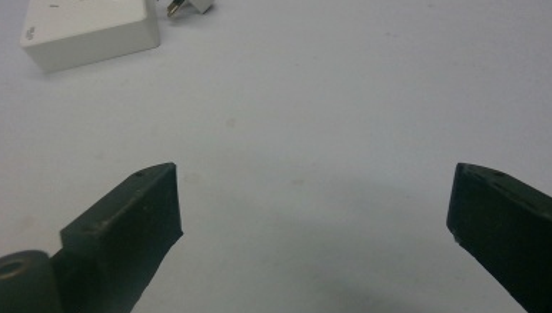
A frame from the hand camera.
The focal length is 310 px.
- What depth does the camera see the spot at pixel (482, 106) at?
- Around 185mm.
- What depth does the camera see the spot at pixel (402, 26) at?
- Around 232mm.
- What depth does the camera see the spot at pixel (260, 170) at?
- Around 172mm.
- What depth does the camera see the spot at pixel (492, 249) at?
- Around 78mm.
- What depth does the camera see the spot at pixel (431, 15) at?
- Around 237mm.
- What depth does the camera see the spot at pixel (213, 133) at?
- Around 189mm.
